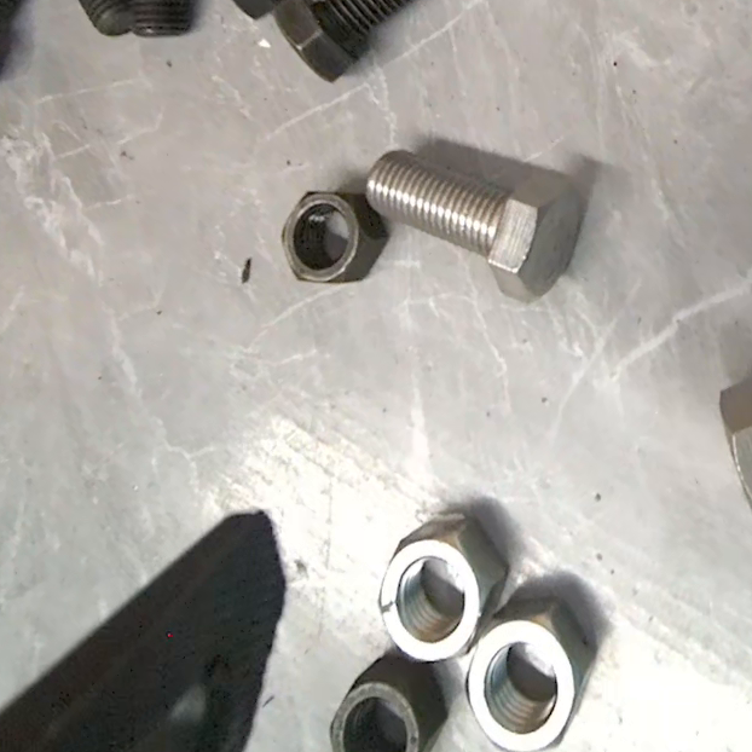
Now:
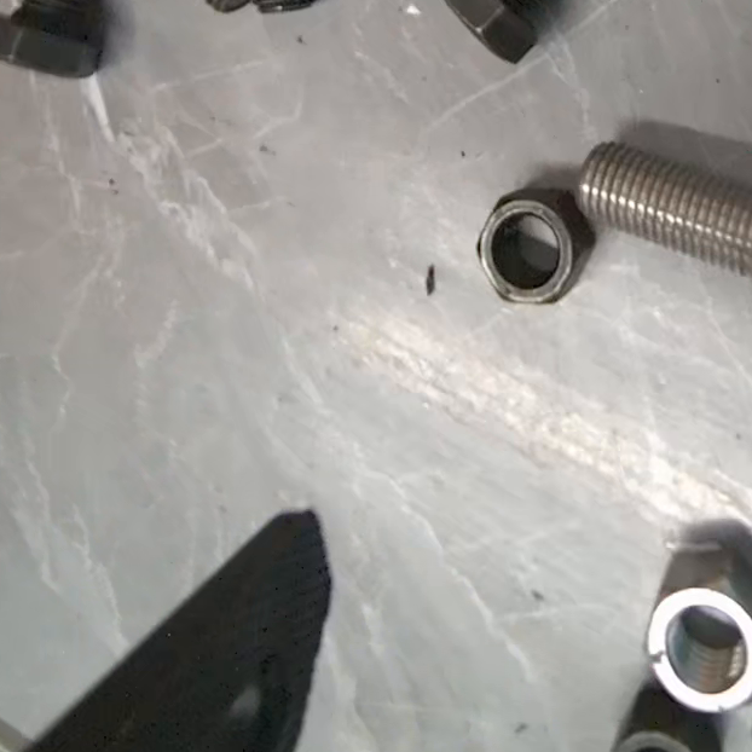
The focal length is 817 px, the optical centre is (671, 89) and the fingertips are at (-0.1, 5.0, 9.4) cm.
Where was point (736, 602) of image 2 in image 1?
[463, 556]
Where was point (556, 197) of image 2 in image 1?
[354, 195]
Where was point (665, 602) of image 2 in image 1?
[400, 555]
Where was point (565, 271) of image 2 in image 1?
[351, 257]
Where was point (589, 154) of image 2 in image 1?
[381, 157]
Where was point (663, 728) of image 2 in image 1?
[386, 680]
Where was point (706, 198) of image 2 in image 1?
[465, 193]
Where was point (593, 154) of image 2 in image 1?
[383, 157]
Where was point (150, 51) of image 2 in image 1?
[42, 68]
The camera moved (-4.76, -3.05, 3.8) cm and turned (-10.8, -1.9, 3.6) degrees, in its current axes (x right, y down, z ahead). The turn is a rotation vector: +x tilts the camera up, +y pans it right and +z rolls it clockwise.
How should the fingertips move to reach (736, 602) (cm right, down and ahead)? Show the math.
Same point in image 1: (463, 556)
Lens distortion: small
Corrected for the turn = (463, 556) rotated by (10.8, 1.9, -3.6) degrees = (530, 377)
Disparity in y = 377 − 602 = -225 px
Pixels from centre = 377 − 89 = 288 px
Depth = (focal length × move down − pixels from centre × move ahead) / disparity = (817 × (-3.05) − 288 × 3.8) / (-225) = (-2491.85 − 1094.4) / (-225) = -3586.25 / (-225) = 15.9 cm
Right of the camera ≈ 1.3 cm
Down from the camera ≈ 9.4 cm
From the fingertips = (right, down, depth) − fingertips = (1.3, 9.4, 15.9) − (-0.1, 5.0, 9.4) = (1.4, 4.4, 6.5) cm
Between the fingers? no
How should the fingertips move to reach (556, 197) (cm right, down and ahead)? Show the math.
Same point in image 1: (354, 195)
Lens distortion: small
Corrected for the turn = (354, 195) rotated by (10.8, 1.9, -3.6) degrees = (390, 59)
Disparity in x = 390 − 556 = -166 px
Pixels from centre = 390 − 671 = -281 px
Depth = (focal length × move right − pixels from centre × move ahead) / disparity = (817 × (-4.76) − (-281) × 3.8) / (-166) = (-3888.92 − (-1067.8)) / (-166) = -2821.12 / (-166) = 17.0 cm
Right of the camera = (x − centre x) × depth / focal length = (556 − 671) × 17.0 / 817 = -2.4 cm
Down from the camera = (y − centre y) × depth / focal length = (197 − 89) × 17.0 / 817 = 2.2 cm
From the fingertips = (right, down, depth) − fingertips = (-2.4, 2.2, 17.0) − (-0.1, 5.0, 9.4) = (-2.3, -2.8, 7.6) cm
Between the fingers? no
